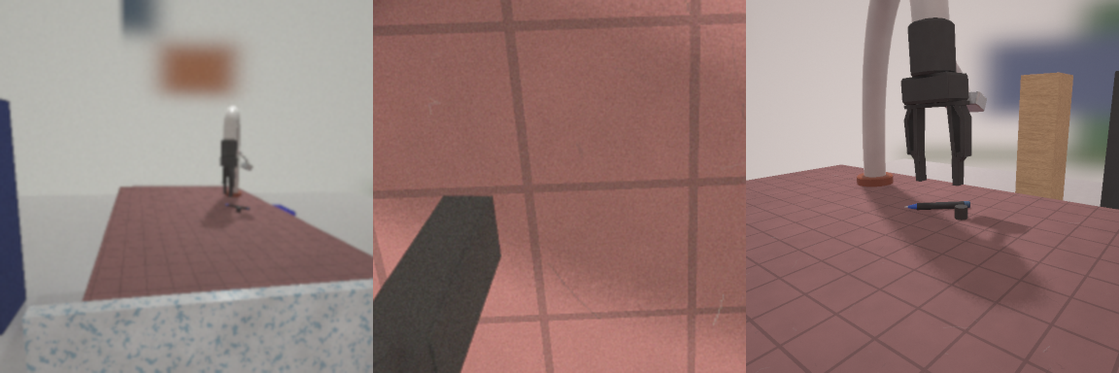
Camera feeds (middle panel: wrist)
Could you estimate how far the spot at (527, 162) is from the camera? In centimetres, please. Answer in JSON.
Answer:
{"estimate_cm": 20.0}
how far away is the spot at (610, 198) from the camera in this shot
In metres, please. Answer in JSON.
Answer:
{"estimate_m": 0.204}
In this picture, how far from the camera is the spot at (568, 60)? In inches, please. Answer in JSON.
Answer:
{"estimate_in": 7.2}
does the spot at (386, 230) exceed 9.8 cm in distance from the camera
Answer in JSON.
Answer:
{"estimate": true}
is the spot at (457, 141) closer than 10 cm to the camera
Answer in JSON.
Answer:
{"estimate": false}
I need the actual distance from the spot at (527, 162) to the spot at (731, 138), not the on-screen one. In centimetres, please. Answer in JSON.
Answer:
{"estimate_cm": 6.5}
